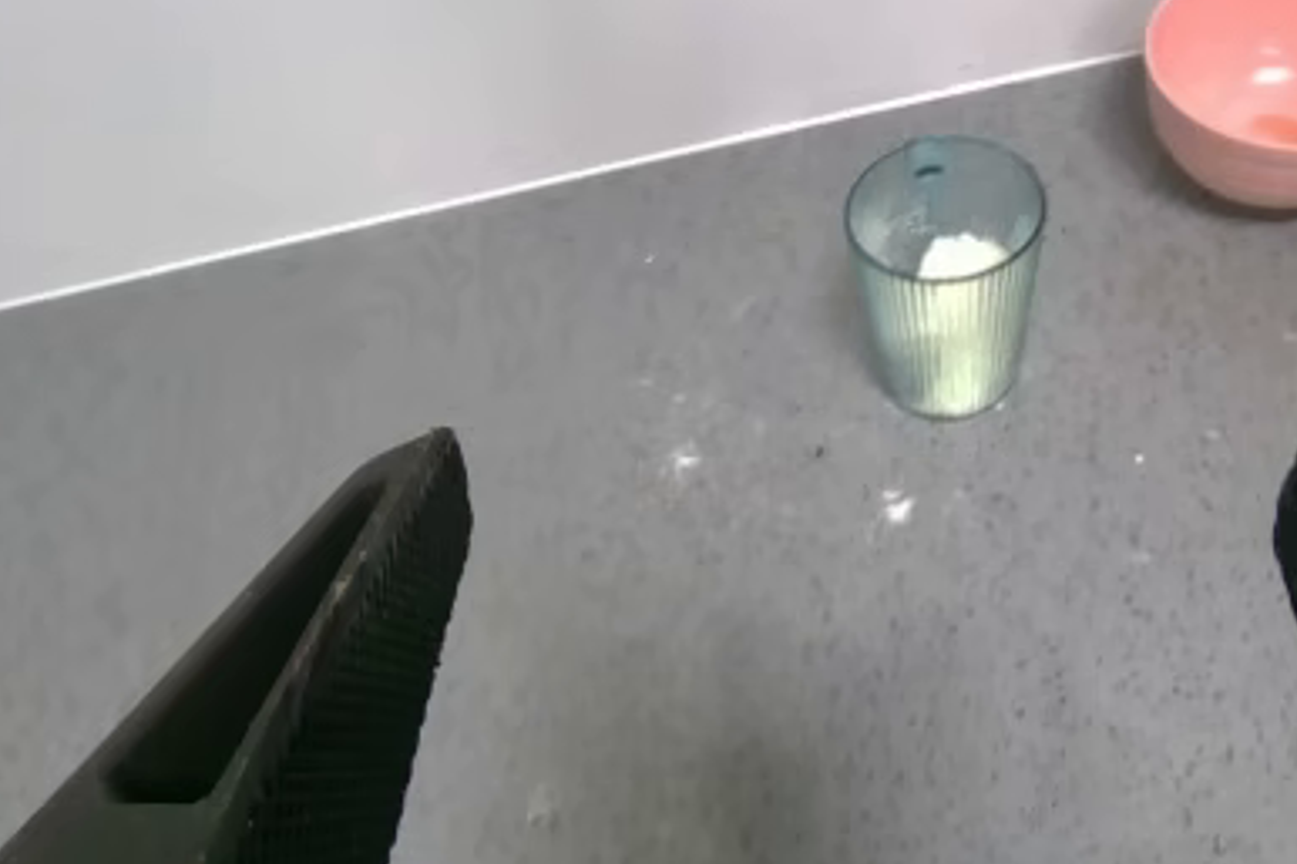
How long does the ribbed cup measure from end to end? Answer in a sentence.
Judging from the image, the ribbed cup is about 5.0 inches long.
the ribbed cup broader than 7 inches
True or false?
False.
